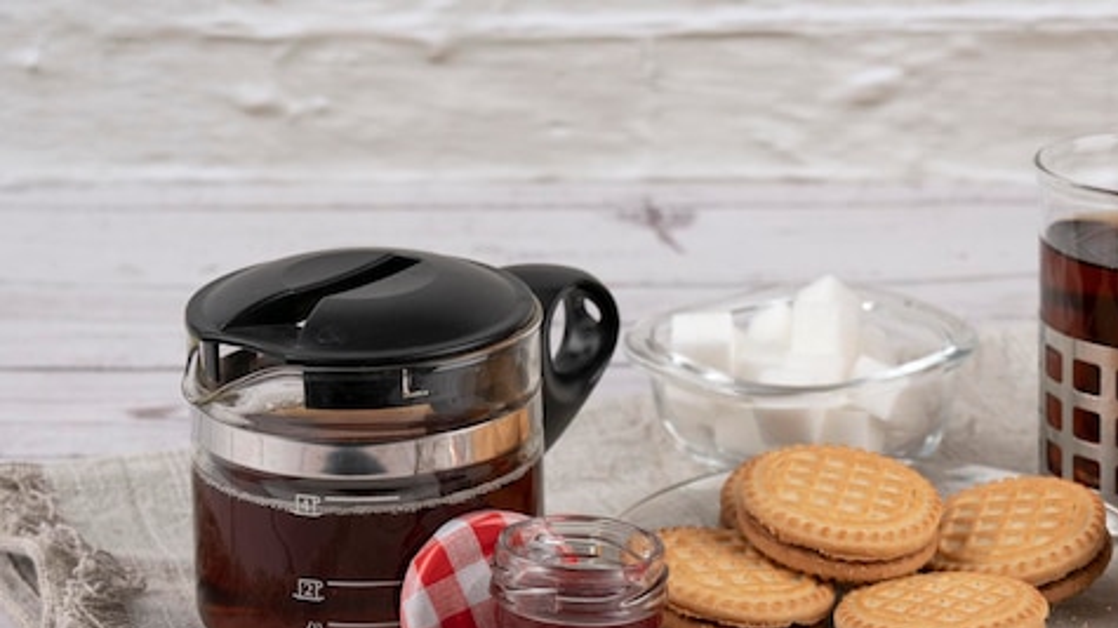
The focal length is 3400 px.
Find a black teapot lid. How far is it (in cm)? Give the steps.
Position in the image: (363, 306)
Endpoints: (184, 311), (537, 306)
Span in the image = √((537 − 184)² + (311 − 306)²) = 353 px
Physical span ≈ 9.5 cm
Distance = focal length × physical span / span in the image = 3400 × 9.5 / 353 = 91.5 cm
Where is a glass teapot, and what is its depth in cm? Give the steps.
Position in the image: (368, 433)
Endpoints: (208, 626), (509, 269)
Span in the image = √((509 − 208)² + (626 − 269)²) = 467 px
Physical span ≈ 12.7 cm
Distance = focal length × physical span / span in the image = 3400 × 12.7 / 467 = 92.5 cm
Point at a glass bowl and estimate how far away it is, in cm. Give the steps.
Position in the image: (794, 377)
Endpoints: (653, 382), (973, 349)
Span in the image = √((973 − 653)² + (382 − 349)²) = 322 px
Physical span ≈ 10.4 cm
Distance = focal length × physical span / span in the image = 3400 × 10.4 / 322 = 109.8 cm
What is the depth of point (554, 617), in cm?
88.8
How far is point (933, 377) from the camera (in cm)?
109.8
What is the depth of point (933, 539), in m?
0.975
